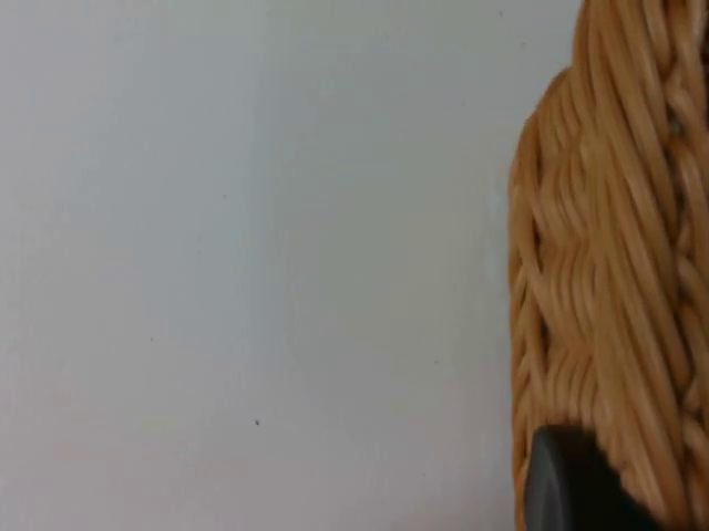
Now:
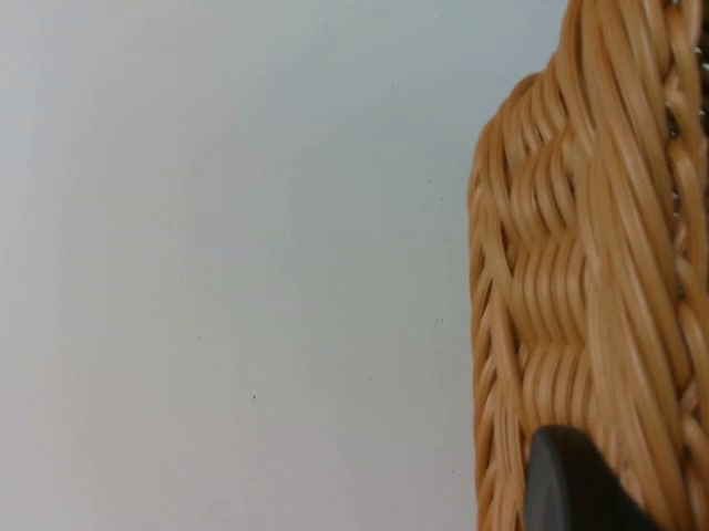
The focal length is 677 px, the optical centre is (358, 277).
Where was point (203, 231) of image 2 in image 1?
[130, 145]
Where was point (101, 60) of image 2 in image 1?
out of view
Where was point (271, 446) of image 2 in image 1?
[290, 487]
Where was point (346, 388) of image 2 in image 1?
[397, 376]
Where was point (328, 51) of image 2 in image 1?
out of view
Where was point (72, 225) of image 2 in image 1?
out of view
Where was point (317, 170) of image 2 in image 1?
[314, 16]
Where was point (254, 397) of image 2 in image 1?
[252, 414]
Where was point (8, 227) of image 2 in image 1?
out of view
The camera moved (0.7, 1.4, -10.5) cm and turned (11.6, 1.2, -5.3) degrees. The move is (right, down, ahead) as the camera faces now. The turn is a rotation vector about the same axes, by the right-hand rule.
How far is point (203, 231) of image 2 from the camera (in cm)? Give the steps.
Match in image 1: (130, 145)
Lens distortion: small
With the camera's turn undone = (130, 145) rotated by (-11.6, -1.2, 5.3) degrees = (126, 262)
Disparity in x = 126 - 203 = -77 px
Pixels from centre = 126 - 358 = -232 px
Depth = (focal length * move right - pixels from centre * move ahead) / disparity = (677 * 0.7 - (-232) * (-10.5)) / (-77) = (473.9 - 2436) / (-77) = -1962.1 / (-77) = 25.5 cm
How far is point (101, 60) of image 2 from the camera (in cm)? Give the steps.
Match in image 1: out of view, so can't triangulate
Depth by eye ~ 26.1 cm
